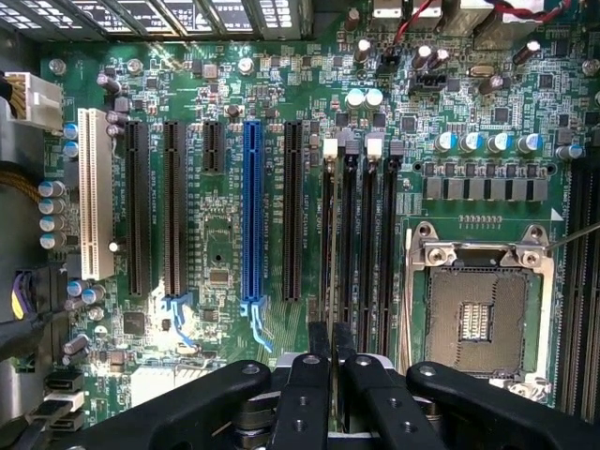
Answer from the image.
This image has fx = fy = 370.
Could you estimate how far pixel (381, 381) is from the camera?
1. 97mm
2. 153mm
1
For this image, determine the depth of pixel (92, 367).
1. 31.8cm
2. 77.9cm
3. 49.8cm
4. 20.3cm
4
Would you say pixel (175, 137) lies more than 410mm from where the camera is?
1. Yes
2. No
2
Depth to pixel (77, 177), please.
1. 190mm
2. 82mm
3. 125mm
1
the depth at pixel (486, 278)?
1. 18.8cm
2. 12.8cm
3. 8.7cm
1
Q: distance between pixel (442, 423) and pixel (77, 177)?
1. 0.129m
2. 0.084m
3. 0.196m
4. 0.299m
3
